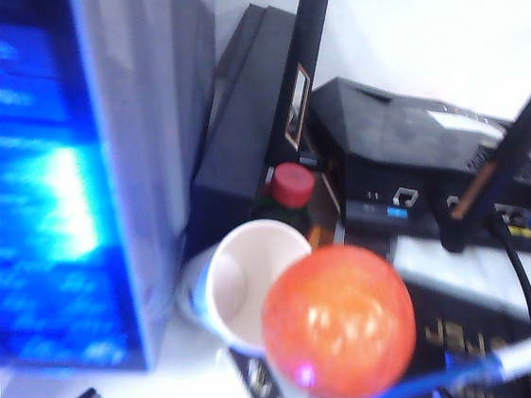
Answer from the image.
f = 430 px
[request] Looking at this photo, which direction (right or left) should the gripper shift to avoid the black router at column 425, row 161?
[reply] Left
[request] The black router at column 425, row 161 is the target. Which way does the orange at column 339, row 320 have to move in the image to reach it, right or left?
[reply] Right
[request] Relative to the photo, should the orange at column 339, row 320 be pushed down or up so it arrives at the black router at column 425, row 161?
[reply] Up
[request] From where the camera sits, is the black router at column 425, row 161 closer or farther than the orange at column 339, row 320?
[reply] Farther
